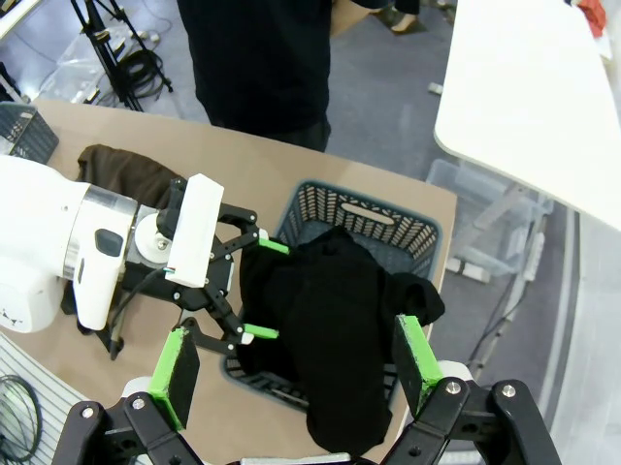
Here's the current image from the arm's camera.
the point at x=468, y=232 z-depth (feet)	3.9
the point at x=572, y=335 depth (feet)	4.3
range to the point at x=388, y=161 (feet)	5.6
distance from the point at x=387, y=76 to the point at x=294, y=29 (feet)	5.0
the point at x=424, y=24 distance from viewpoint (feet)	6.9
